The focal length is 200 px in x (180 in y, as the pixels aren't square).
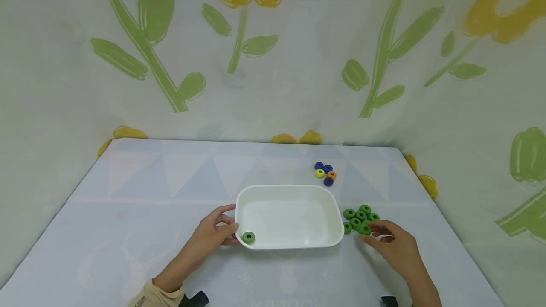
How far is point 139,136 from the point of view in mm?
648

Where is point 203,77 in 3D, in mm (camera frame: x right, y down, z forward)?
(-190, -224, 534)

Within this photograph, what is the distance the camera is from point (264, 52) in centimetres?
49.4

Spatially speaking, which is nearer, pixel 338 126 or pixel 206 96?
pixel 206 96

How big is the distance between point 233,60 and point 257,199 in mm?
396

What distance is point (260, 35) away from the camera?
1.525 ft

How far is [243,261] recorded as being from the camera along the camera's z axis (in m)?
0.435

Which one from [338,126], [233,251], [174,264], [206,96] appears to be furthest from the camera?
[338,126]

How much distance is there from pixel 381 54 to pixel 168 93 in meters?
0.580

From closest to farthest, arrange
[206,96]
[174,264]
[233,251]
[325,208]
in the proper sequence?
[174,264]
[233,251]
[325,208]
[206,96]

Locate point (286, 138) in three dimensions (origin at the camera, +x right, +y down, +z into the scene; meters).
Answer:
(0.041, -0.056, 0.713)

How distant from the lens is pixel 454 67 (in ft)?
1.855

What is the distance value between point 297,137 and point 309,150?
0.072 meters

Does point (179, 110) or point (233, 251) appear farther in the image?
point (179, 110)

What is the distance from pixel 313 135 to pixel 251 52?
0.358 m

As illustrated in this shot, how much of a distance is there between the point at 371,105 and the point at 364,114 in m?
0.037

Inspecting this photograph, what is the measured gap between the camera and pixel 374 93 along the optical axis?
605 mm

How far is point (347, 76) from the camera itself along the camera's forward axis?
557 millimetres

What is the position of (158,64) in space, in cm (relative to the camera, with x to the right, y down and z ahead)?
(-28.5, -24.2, 49.1)

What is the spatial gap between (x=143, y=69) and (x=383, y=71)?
629 mm

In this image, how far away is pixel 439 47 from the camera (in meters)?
0.531

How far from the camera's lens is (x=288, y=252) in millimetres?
456

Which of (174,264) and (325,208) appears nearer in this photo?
(174,264)
